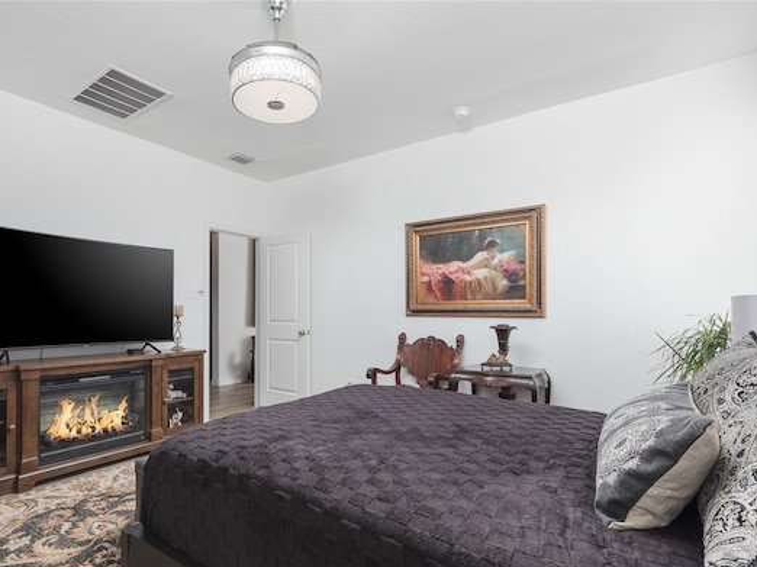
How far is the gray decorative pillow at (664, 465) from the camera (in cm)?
87.6
